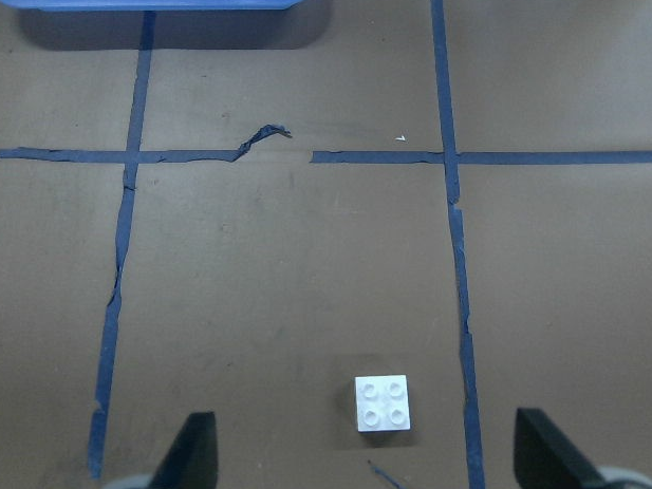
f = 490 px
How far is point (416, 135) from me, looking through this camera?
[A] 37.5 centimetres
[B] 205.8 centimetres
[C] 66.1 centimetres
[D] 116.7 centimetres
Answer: [A] 37.5 centimetres
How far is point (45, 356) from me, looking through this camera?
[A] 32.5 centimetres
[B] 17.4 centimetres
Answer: [A] 32.5 centimetres
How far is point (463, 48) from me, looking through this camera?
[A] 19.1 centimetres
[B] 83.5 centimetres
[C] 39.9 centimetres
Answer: [C] 39.9 centimetres
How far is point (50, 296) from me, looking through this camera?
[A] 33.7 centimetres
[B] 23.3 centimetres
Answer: [A] 33.7 centimetres
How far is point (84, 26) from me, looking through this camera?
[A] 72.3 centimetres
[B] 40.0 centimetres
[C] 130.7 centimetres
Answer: [B] 40.0 centimetres
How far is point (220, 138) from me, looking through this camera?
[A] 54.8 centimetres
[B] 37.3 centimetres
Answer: [B] 37.3 centimetres
